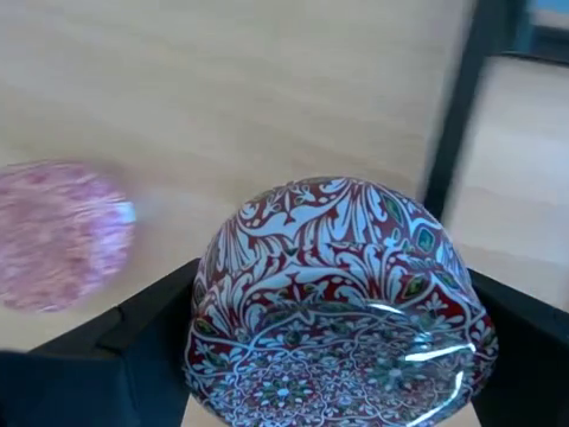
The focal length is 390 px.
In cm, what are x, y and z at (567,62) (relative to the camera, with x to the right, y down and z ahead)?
(20.4, -10.9, 27.1)

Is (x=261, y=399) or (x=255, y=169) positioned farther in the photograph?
(x=255, y=169)

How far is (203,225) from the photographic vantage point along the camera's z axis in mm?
184

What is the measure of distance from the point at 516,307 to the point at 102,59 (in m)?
0.19

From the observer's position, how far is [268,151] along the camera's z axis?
0.17 meters

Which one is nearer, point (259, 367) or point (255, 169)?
point (259, 367)

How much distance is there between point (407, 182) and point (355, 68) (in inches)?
2.13

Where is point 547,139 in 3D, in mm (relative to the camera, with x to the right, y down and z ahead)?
(203, -57, 292)

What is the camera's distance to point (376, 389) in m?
0.08

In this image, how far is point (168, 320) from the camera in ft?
0.25

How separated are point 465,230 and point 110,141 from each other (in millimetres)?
268

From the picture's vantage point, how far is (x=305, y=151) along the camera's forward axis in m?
0.17

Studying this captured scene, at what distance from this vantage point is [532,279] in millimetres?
313

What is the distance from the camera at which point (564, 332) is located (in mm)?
65

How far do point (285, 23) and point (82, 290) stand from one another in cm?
14.0

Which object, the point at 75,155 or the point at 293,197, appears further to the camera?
the point at 75,155

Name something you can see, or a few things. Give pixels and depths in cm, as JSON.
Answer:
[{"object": "red-and-white patterned round dome", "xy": [333, 297], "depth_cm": 6.8}]

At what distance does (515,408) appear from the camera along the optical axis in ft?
0.24
